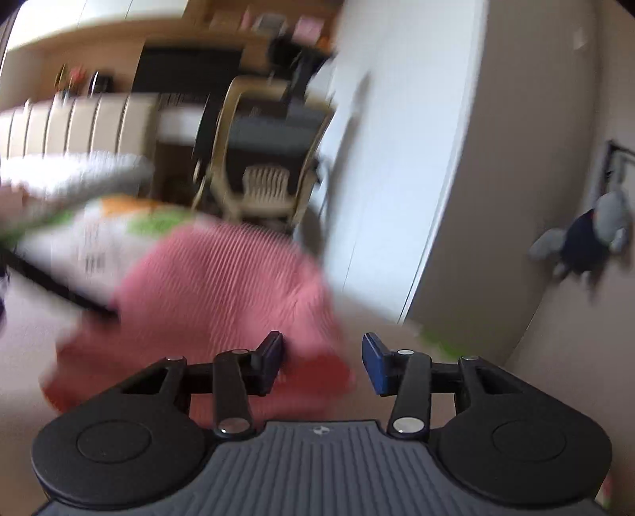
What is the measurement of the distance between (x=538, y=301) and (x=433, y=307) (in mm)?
485

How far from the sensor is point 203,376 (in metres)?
0.082

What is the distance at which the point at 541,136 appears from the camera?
545 mm

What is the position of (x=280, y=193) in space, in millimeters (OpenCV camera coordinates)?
(-169, -317, 1176)

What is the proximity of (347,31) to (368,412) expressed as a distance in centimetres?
180.7

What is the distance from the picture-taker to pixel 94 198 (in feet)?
2.412

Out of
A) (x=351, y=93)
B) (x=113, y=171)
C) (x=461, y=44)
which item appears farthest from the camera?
(x=351, y=93)

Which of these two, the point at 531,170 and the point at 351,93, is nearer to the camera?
the point at 531,170

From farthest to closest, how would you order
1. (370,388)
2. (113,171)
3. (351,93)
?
1. (351,93)
2. (113,171)
3. (370,388)

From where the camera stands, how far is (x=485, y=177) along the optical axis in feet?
1.854

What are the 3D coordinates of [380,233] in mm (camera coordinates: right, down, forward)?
(172, -108, 853)

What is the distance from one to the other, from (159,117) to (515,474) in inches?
67.85

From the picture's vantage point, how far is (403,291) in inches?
28.12

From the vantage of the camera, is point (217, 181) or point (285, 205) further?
point (285, 205)

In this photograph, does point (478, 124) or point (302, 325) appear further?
point (478, 124)

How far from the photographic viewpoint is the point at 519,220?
642 millimetres

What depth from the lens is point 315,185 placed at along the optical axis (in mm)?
1299

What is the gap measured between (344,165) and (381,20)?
26.55 inches

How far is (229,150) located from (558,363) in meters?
1.346

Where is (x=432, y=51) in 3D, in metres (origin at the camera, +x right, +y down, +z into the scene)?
(0.290, -0.574, 0.578)

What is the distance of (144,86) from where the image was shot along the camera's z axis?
137.0cm

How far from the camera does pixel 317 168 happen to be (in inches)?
50.81

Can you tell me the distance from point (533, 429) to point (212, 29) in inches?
86.04
